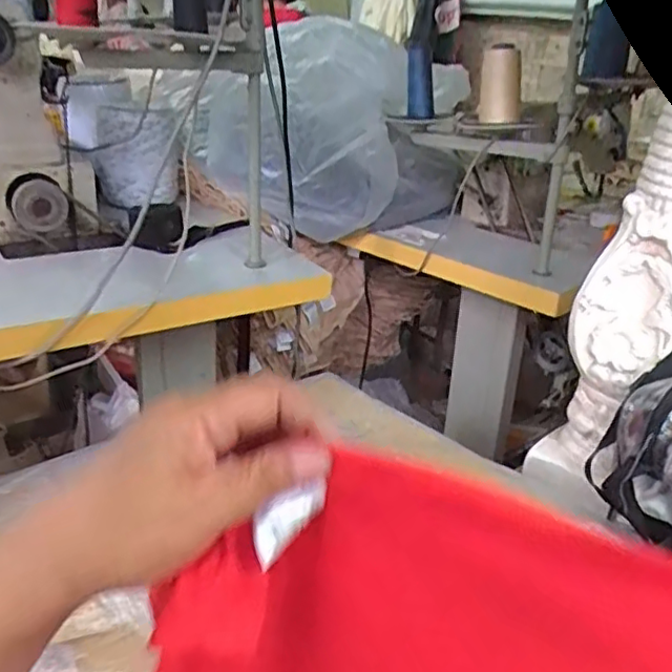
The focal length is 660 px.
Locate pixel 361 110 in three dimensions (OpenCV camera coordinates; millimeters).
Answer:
(43, -376, 1101)

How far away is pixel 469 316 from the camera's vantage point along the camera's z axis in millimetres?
1132

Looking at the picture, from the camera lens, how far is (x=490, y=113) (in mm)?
913

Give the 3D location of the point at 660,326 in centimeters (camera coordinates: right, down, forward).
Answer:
(30.8, -0.9, 62.5)

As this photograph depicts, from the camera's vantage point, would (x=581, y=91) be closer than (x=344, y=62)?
Yes

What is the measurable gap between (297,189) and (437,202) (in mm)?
338

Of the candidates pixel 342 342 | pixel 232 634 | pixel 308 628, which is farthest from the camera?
pixel 342 342

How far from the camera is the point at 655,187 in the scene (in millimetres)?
608

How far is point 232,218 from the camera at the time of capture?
108.3 centimetres

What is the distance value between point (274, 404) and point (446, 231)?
1.028 m

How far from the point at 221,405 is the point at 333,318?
1.049m

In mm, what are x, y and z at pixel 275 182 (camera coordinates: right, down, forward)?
(-98, -249, 1066)

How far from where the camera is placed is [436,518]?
0.784 feet

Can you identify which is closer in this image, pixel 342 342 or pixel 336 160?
pixel 336 160

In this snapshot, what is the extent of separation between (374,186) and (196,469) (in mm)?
906

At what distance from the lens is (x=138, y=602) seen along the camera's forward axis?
1.662ft

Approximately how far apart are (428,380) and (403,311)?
0.699 metres

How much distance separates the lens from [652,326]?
2.070 ft

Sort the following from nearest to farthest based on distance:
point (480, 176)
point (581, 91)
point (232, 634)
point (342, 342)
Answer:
point (232, 634), point (581, 91), point (480, 176), point (342, 342)

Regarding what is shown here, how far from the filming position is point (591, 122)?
127.7 centimetres

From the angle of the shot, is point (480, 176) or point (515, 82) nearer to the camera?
point (515, 82)

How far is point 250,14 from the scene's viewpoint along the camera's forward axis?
2.530 ft

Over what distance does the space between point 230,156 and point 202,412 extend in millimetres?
930
